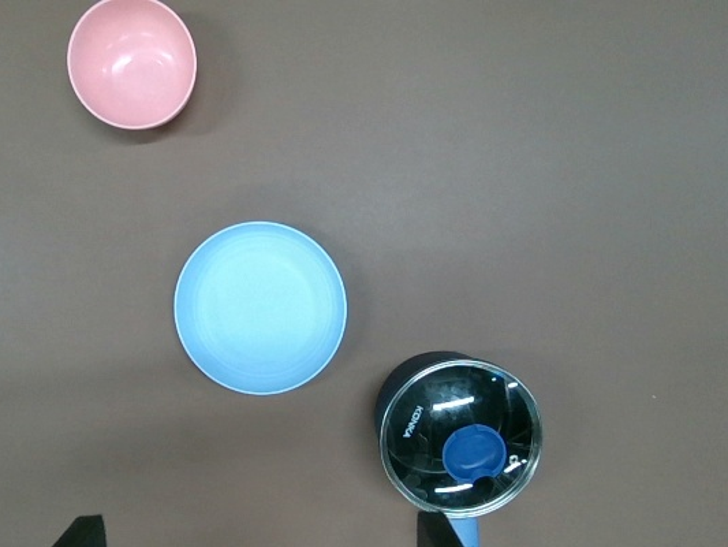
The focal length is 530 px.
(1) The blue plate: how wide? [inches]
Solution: 7.8 in
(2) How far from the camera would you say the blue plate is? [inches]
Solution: 24.7 in
